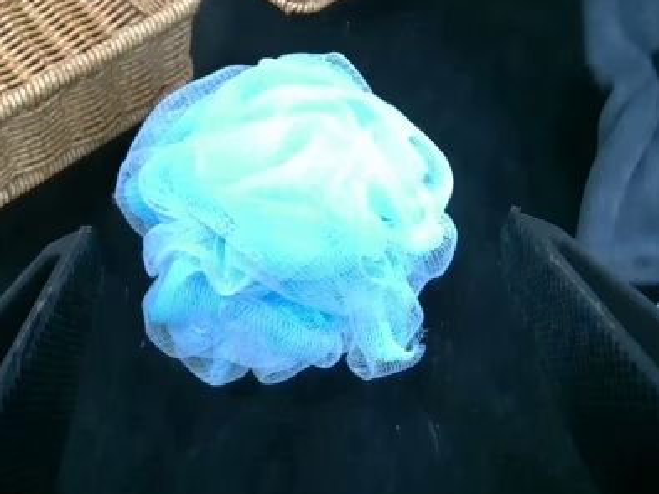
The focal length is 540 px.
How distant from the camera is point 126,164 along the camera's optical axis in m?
0.217

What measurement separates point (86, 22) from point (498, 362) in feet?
0.979

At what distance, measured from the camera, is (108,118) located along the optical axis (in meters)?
0.266

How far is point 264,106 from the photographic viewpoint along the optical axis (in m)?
0.203

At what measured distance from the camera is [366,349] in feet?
0.681

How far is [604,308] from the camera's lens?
0.095 meters

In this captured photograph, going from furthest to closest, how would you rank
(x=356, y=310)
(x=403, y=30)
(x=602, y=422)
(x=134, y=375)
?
(x=403, y=30)
(x=134, y=375)
(x=356, y=310)
(x=602, y=422)

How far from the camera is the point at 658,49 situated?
24.6 cm

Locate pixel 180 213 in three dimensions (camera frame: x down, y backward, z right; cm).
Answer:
(-1.3, -19.9, -5.6)

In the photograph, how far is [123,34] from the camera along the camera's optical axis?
0.230m

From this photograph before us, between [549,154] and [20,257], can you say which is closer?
[20,257]

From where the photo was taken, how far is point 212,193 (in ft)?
0.617

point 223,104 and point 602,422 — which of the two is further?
point 223,104

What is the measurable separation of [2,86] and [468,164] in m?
0.268

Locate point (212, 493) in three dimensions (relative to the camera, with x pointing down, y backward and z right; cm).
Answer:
(10.9, -23.2, -5.2)

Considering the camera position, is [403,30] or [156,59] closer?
[156,59]

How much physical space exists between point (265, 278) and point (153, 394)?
97mm

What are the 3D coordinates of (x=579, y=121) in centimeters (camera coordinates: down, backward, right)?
(-8.1, -37.4, 15.9)

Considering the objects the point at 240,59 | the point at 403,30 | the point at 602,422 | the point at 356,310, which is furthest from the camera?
the point at 403,30

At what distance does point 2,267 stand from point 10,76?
109 mm

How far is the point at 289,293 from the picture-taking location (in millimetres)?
193

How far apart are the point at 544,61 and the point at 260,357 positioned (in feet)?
0.976

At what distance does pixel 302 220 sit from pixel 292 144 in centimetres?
2.8
